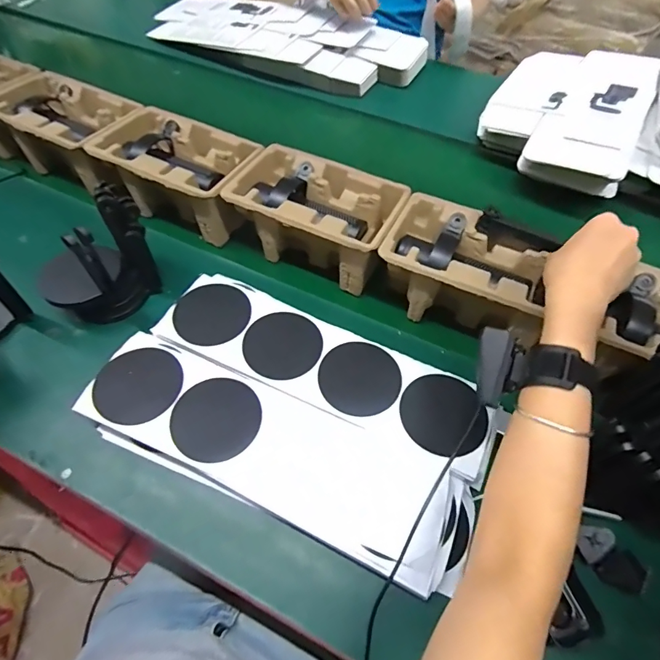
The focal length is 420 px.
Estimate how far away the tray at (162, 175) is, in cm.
66.1
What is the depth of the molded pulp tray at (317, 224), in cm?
60.7
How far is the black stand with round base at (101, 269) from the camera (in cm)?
52.1
